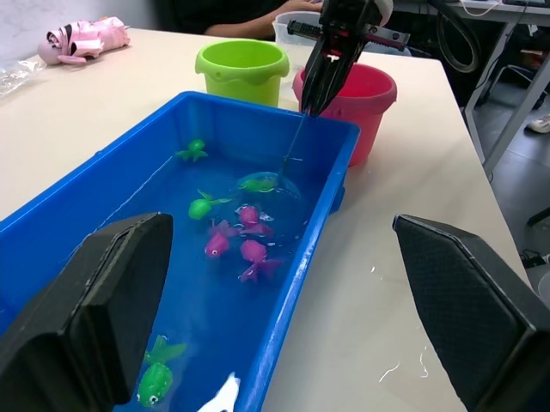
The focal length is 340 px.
checking depth order, the spot at pixel column 457, row 369 or the spot at pixel column 388, row 384 nearer the camera? -> Should be the spot at pixel column 457, row 369.
checking depth order, the spot at pixel column 116, row 360 or the spot at pixel column 330, row 23 nearer the camera? -> Should be the spot at pixel column 116, row 360.
checking depth order, the spot at pixel column 149, row 173 or the spot at pixel column 479, row 274 nearer the camera? -> Should be the spot at pixel column 479, row 274.
Compute the depth of the spot at pixel column 122, row 254 in camera coordinates. Give it in centimetres. -> 6.6 centimetres, roughly.
In the actual world, the spot at pixel column 122, row 254 is how far from the spot at pixel column 479, row 274, in centimetres? -> My estimate is 7.0 centimetres.
Work out how far the spot at pixel column 149, row 173 is from the spot at pixel column 330, row 23. Give it in centimetres. -> Somewhere around 21.7 centimetres.
